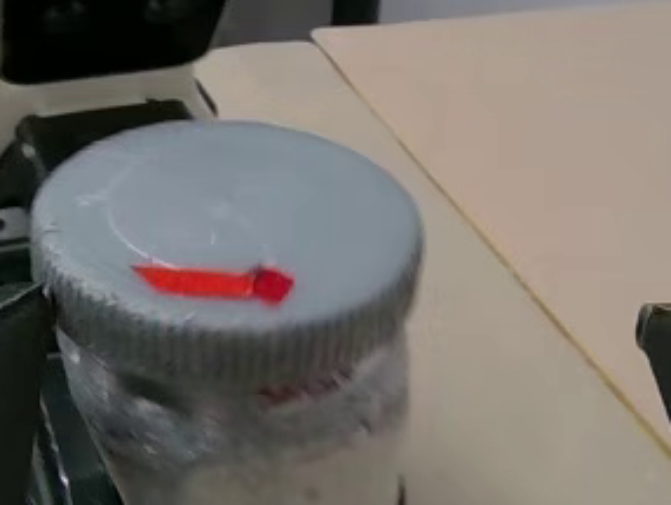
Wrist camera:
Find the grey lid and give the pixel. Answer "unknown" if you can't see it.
<228, 252>

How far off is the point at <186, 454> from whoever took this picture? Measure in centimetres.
Approx. 10.0 centimetres.

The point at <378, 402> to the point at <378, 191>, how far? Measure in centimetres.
Approx. 2.7 centimetres.

